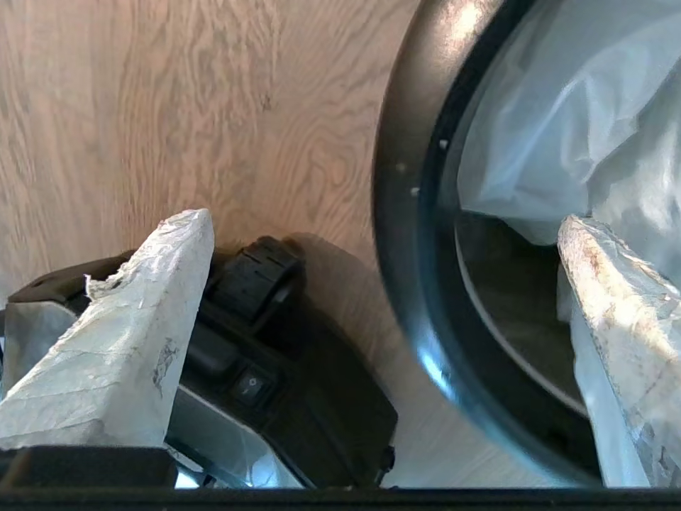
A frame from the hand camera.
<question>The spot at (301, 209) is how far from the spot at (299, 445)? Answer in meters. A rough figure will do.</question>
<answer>Approximately 0.28 m.</answer>
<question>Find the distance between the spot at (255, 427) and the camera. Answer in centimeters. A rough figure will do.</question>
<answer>The spot at (255, 427) sits about 38 cm away.</answer>
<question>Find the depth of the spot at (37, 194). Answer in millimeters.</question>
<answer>Its depth is about 809 mm.</answer>
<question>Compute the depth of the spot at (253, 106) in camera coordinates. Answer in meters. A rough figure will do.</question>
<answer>Around 0.53 m.</answer>
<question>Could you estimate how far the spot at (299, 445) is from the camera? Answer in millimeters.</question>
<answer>I'd estimate 402 mm.</answer>
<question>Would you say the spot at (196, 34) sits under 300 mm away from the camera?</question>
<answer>no</answer>
